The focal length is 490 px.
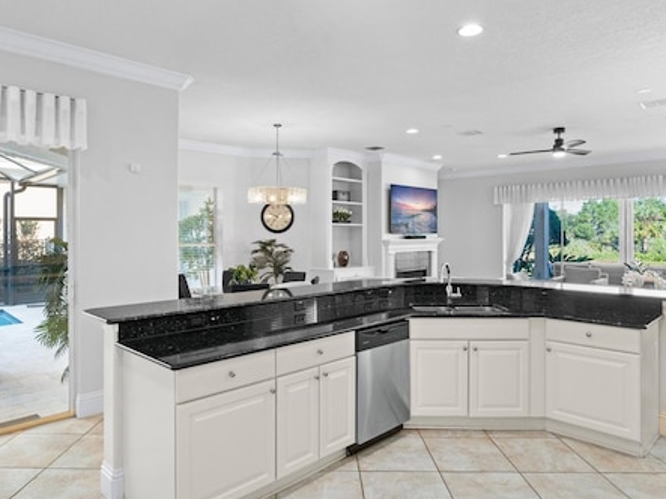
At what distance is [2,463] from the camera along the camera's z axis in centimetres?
293

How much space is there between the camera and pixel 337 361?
296cm

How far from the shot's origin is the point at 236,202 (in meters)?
7.58

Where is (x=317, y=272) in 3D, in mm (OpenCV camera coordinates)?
(-245, 368, 7694)

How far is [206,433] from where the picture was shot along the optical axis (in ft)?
7.44

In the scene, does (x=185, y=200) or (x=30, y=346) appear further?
(x=185, y=200)

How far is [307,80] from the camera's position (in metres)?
4.24

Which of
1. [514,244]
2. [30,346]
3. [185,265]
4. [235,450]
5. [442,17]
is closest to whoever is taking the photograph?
[235,450]

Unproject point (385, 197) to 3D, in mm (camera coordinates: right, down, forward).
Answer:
(871, -867, 8149)

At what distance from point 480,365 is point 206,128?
438 cm

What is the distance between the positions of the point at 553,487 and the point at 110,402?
248 cm

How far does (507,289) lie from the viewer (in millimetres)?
4021

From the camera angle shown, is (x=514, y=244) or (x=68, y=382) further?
(x=514, y=244)

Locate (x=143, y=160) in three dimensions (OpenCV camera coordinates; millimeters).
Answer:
(-1575, -743, 3976)

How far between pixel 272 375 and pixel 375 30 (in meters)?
2.30

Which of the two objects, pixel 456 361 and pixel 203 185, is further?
pixel 203 185

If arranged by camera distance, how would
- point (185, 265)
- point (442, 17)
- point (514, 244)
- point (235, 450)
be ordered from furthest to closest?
1. point (514, 244)
2. point (185, 265)
3. point (442, 17)
4. point (235, 450)

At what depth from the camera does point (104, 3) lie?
2809 millimetres

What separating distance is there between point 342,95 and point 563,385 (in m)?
3.14

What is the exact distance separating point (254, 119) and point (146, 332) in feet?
12.0

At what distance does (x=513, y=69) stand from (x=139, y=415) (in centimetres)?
373

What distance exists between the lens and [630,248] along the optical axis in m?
8.70

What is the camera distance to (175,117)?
164 inches
